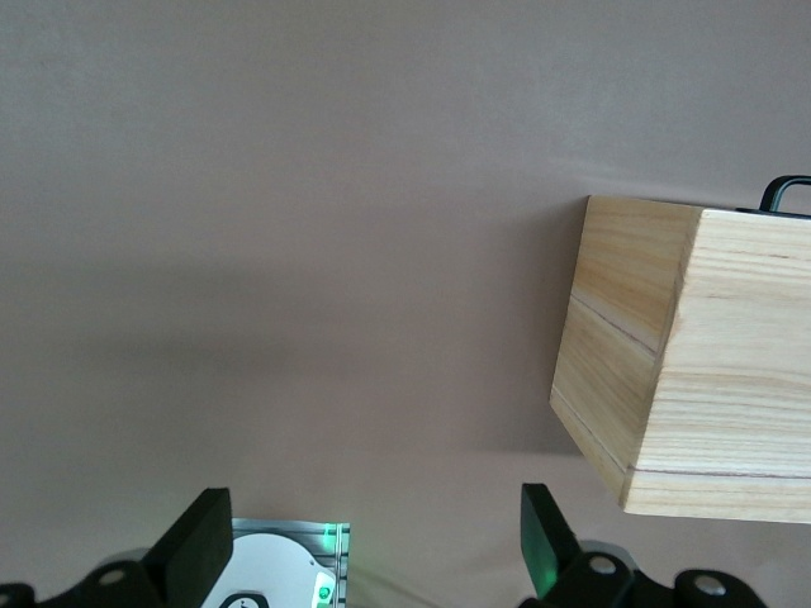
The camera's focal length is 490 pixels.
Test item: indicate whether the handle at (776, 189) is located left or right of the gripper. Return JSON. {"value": "right"}
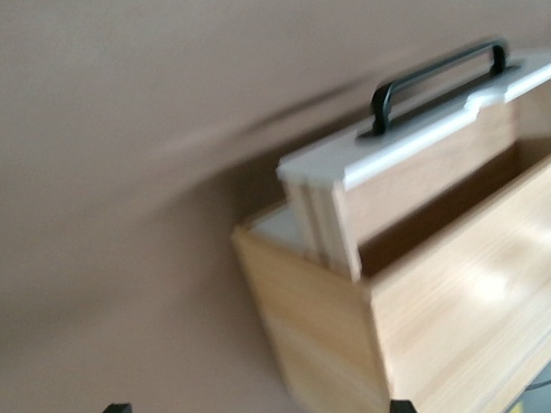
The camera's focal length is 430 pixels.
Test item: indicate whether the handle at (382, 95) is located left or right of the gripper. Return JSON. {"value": "right"}
